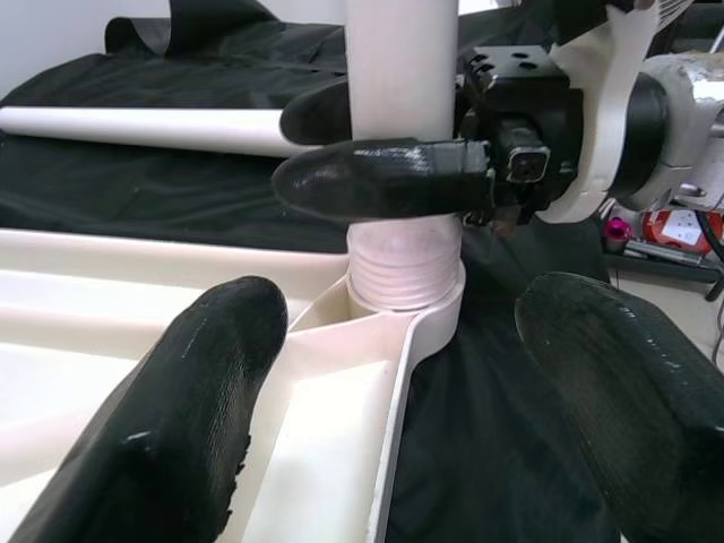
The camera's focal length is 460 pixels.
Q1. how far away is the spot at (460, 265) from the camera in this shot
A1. Around 8.4 inches.

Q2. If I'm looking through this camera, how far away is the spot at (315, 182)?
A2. Around 6.2 inches.

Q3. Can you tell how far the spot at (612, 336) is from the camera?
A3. Around 2.8 inches.

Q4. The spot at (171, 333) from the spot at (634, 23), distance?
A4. Around 5.6 inches.

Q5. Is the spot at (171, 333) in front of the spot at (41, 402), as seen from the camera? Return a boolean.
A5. True

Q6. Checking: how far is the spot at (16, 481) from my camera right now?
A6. Around 6.8 inches.

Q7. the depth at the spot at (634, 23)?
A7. Around 5.0 inches.

